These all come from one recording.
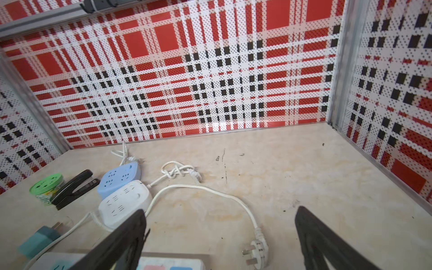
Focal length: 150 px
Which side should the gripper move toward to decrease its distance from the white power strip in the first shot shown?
left
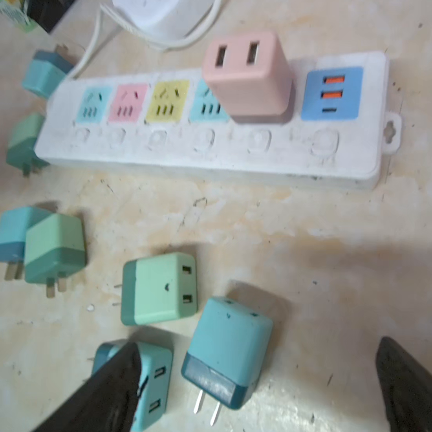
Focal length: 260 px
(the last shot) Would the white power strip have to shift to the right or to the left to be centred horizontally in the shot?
right
